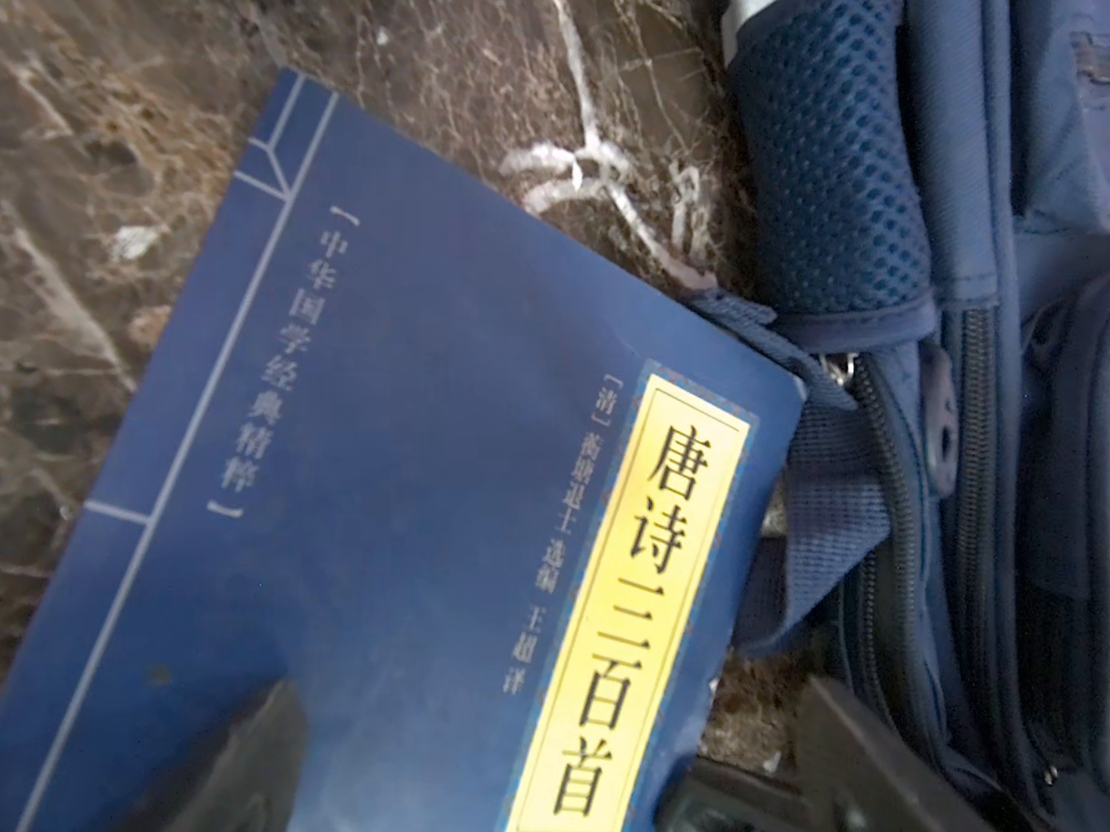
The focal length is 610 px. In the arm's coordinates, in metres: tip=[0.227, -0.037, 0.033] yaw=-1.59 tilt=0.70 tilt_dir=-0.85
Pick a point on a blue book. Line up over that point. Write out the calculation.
Blue book: pixel (429, 500)
Where the gripper would land: (472, 657)
Error right in the image ~ -0.008 m
Error up in the image ~ 0.028 m
Image right, in the arm's axes = (cos(yaw), sin(yaw)) = (cos(-1.59), sin(-1.59)) = (-0.019, -1.000)
Image up, in the arm's axes = (-sin(yaw), cos(yaw)) = (1.000, -0.019)
Move = error right * image right + error up * image up = -0.008 * (-0.019, -1.000) + 0.028 * (1.000, -0.019) = (0.028, 0.007) m
New position = tip + move = (0.227, -0.037) + (0.028, 0.007) = (0.255, -0.030) m
Distance to move = sqrt(0.028**2 + 0.007**2) = 0.029 m
Lined up already (within 0.02 m)? 0.029 >= 0.02, so no
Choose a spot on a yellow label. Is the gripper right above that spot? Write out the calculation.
Yellow label: pixel (685, 447)
Where the gripper would land: (472, 657)
Error right in the image ~ 0.050 m
Error up in the image ~ 0.033 m
Image right, in the arm's axes = (cos(yaw), sin(yaw)) = (cos(-1.59), sin(-1.59)) = (-0.019, -1.000)
Image up, in the arm's axes = (-sin(yaw), cos(yaw)) = (1.000, -0.019)
Move = error right * image right + error up * image up = 0.050 * (-0.019, -1.000) + 0.033 * (1.000, -0.019) = (0.032, -0.051) m
New position = tip + move = (0.227, -0.037) + (0.032, -0.051) = (0.259, -0.088) m
Distance to move = sqrt(0.032**2 + (-0.051)**2) = 0.060 m
Lined up (within 0.02 m)? 0.060 >= 0.02, so no
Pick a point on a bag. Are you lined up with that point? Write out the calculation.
Bag: pixel (1043, 276)
Where the gripper would land: (472, 657)
Error right in the image ~ 0.166 m
Error up in the image ~ 0.073 m
Image right, in the arm's axes = (cos(yaw), sin(yaw)) = (cos(-1.59), sin(-1.59)) = (-0.019, -1.000)
Image up, in the arm's axes = (-sin(yaw), cos(yaw)) = (1.000, -0.019)
Move = error right * image right + error up * image up = 0.166 * (-0.019, -1.000) + 0.073 * (1.000, -0.019) = (0.070, -0.167) m
New position = tip + move = (0.227, -0.037) + (0.070, -0.167) = (0.297, -0.204) m
Distance to move = sqrt(0.070**2 + (-0.167)**2) = 0.181 m
Lined up (within 0.02 m)? 0.181 >= 0.02, so no
